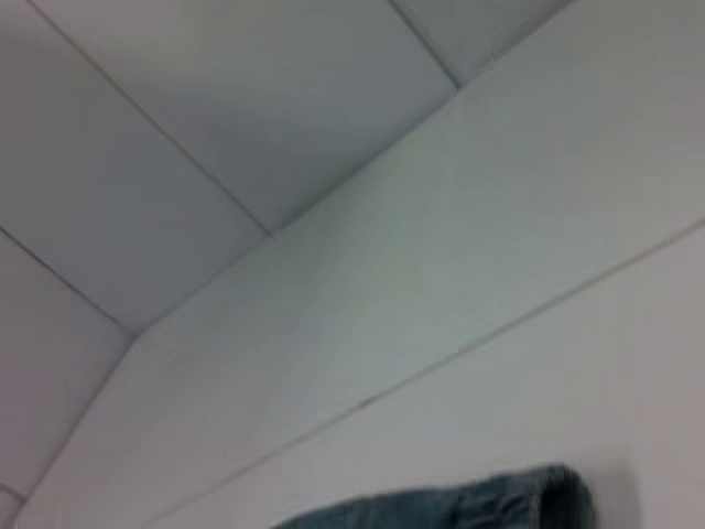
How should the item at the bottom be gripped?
Pinch a fold of it firmly and lift slowly so it doesn't slip or snag.
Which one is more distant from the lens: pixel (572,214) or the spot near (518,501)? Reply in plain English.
I think pixel (572,214).
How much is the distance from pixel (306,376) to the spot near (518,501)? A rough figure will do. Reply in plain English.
Around 35 cm.
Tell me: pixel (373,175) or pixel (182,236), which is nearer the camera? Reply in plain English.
Closer: pixel (373,175)
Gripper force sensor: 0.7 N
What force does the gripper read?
0.7 N
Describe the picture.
A tilted, slightly blurry view of plain pale panels with thin dark seams, with a piece of dark blue cloth at the bottom edge.
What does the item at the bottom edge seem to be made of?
Denim-like fabric
